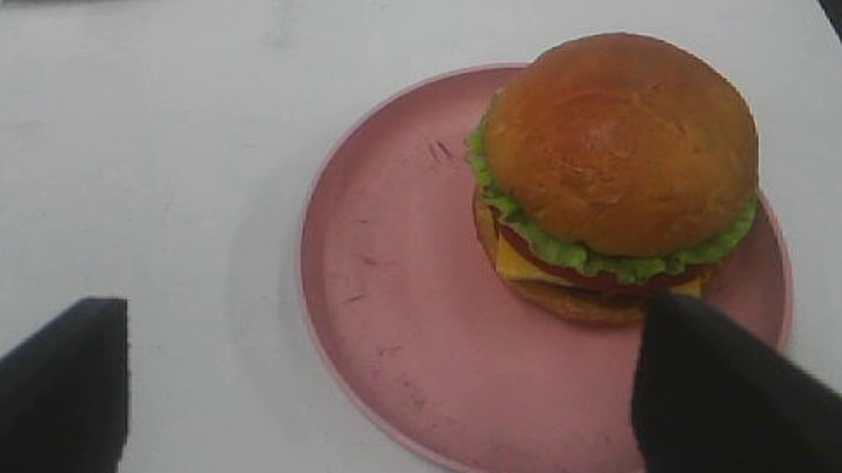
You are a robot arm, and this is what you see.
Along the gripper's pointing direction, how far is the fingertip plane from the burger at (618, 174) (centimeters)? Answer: 18.9 cm
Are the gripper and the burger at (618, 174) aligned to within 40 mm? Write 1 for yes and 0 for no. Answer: 0
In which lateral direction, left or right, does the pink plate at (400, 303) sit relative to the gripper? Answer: right
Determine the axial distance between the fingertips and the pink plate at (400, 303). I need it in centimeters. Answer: 22.9 cm
